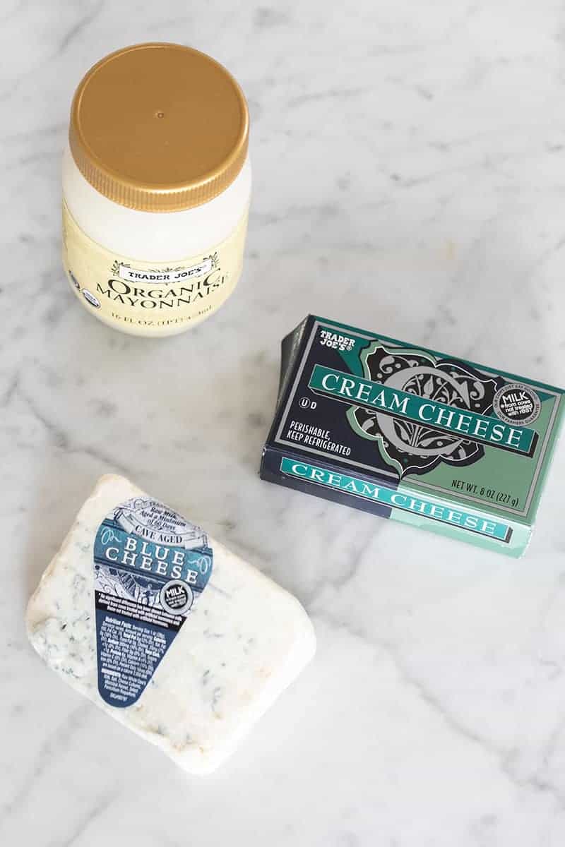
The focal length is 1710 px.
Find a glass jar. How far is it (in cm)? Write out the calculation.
Pixel: (154, 188)
Edge pixels: (149, 333), (162, 46)
Span in pixels = √((162 − 149)² + (333 − 46)²) = 287 px
Real span ≈ 11.8 cm
Depth = focal length × real span ÷ span in pixels = 1710 × 11.8 ÷ 287 = 70.3 cm
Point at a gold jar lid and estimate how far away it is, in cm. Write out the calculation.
Pixel: (158, 127)
Edge pixels: (70, 117), (246, 137)
Span in pixels = √((246 − 70)² + (137 − 117)²) = 177 px
Real span ≈ 7.2 cm
Depth = focal length × real span ÷ span in pixels = 1710 × 7.2 ÷ 177 = 69.6 cm
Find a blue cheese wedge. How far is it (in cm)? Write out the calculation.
Pixel: (166, 626)
Edge pixels: (64, 539), (263, 712)
Span in pixels = √((263 − 64)² + (712 − 539)²) = 264 px
Real span ≈ 11.2 cm
Depth = focal length × real span ÷ span in pixels = 1710 × 11.2 ÷ 264 = 72.5 cm
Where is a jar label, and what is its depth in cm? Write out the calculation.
Pixel: (151, 281)
Edge pixels: (68, 276), (236, 284)
Span in pixels = √((236 − 68)² + (284 − 276)²) = 168 px
Real span ≈ 7.3 cm
Depth = focal length × real span ÷ span in pixels = 1710 × 7.3 ÷ 168 = 74.3 cm
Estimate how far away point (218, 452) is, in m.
0.78
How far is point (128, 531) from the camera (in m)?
0.74
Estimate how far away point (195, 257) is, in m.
0.72
